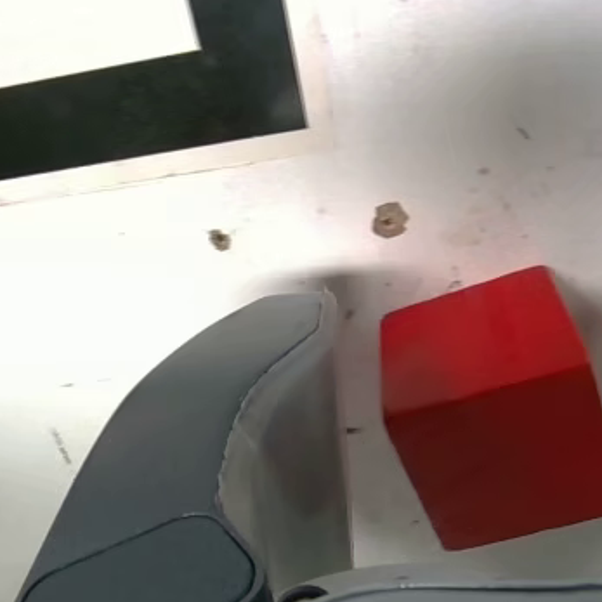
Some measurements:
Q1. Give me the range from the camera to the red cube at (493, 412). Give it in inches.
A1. approximately 4.8 in

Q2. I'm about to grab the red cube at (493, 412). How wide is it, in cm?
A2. approximately 3.7 cm

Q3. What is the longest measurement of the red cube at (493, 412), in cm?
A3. approximately 5.4 cm

